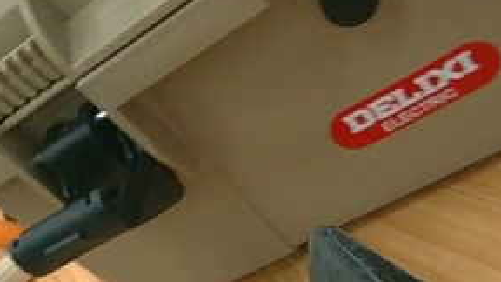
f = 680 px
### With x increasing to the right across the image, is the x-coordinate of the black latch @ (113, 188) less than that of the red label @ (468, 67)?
yes

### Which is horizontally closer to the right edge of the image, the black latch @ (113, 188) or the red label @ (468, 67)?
the red label

